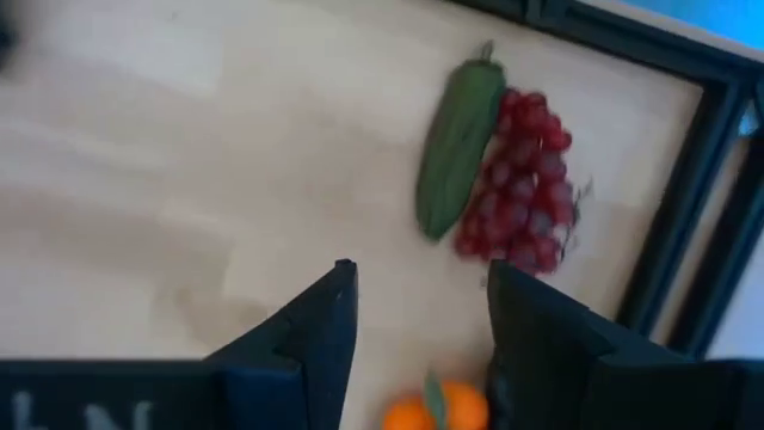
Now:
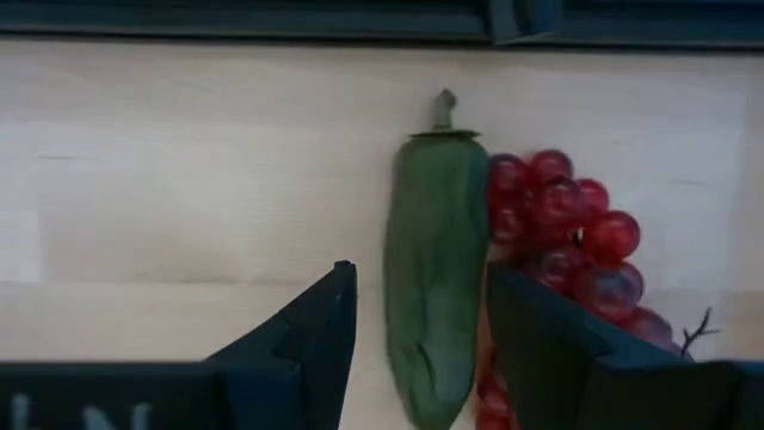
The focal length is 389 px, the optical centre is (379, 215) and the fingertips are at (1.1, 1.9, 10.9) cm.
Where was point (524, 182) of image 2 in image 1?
[520, 103]
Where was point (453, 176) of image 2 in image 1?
[484, 88]
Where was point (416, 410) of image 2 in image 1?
[429, 220]
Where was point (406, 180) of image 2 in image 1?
[459, 86]
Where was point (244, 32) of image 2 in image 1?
out of view
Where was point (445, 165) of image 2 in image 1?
[485, 80]
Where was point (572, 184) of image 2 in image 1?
[545, 109]
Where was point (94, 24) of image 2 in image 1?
out of view
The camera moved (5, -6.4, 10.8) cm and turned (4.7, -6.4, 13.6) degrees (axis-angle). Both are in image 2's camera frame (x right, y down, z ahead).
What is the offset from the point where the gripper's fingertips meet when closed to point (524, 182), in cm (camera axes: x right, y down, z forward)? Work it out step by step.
In image 1: (520, 103)
Lens distortion: small
Corrected for the turn = (520, 103) rotated by (-4.7, 6.4, -13.6) degrees = (539, 97)
Shift in y = 97 - 182 = -85 px
Pixels from centre = 97 - 215 = -118 px
Depth = (focal length × move down - pixels from centre × move ahead) / shift = (389 × (-6.4) - (-118) × 10.8) / (-85) = (-2489.6 - (-1274.4)) / (-85) = -1215.2 / (-85) = 14.3 cm
Right of the camera = (x - centre x) × depth / focal length = (524 - 379) × 14.3 / 389 = 5.3 cm
Down from the camera = (y - centre y) × depth / focal length = (182 - 215) × 14.3 / 389 = -1.2 cm
From the fingertips = (right, down, depth) - fingertips = (5.3, -1.2, 14.3) - (1.1, 1.9, 10.9) = (4.2, -3.1, 3.4) cm
Would the fingertips close on that exact spot? no
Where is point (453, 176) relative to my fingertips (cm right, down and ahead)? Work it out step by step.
In image 1: (484, 88)
Lens distortion: small
Corrected for the turn = (484, 88) rotated by (-4.7, 6.4, -13.6) degrees = (499, 93)
Shift in y = 93 - 176 = -83 px
Pixels from centre = 93 - 215 = -122 px
Depth = (focal length × move down - pixels from centre × move ahead) / shift = (389 × (-6.4) - (-122) × 10.8) / (-83) = (-2489.6 - (-1317.6)) / (-83) = -1172 / (-83) = 14.1 cm
Right of the camera = (x - centre x) × depth / focal length = (453 - 379) × 14.1 / 389 = 2.7 cm
Down from the camera = (y - centre y) × depth / focal length = (176 - 215) × 14.1 / 389 = -1.4 cm
From the fingertips = (right, down, depth) - fingertips = (2.7, -1.4, 14.1) - (1.1, 1.9, 10.9) = (1.6, -3.3, 3.2) cm
Would the fingertips close on that exact spot? no
